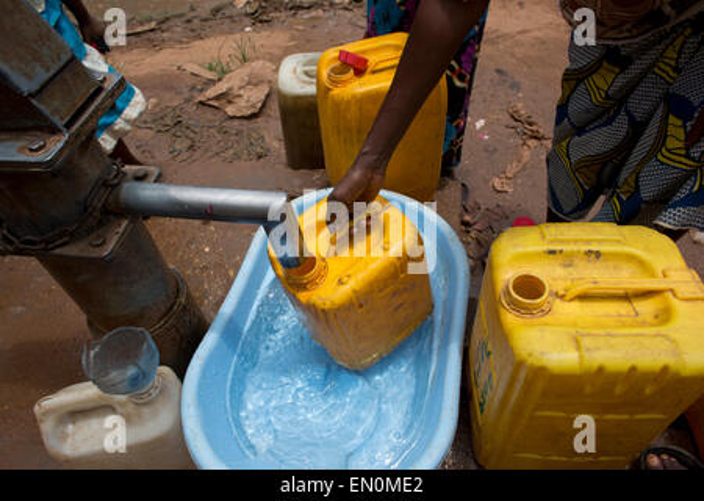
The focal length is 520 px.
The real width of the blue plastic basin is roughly 52cm.
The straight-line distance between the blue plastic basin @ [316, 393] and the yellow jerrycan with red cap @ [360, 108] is 59cm.
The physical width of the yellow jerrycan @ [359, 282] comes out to 25cm.
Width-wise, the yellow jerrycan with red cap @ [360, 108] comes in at 30cm.
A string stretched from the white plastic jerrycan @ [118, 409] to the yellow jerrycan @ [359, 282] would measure 48cm.
